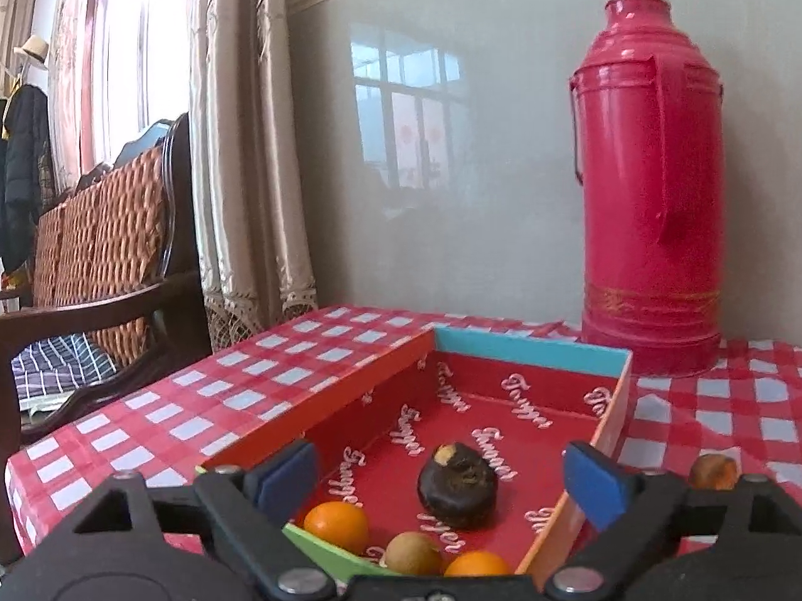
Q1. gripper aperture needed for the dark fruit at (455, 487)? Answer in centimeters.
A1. 4.5

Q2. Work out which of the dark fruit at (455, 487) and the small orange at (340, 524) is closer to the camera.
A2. small orange

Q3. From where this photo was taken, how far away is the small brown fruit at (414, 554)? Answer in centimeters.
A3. 19.3

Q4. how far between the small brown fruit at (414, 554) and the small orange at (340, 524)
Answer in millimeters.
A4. 41

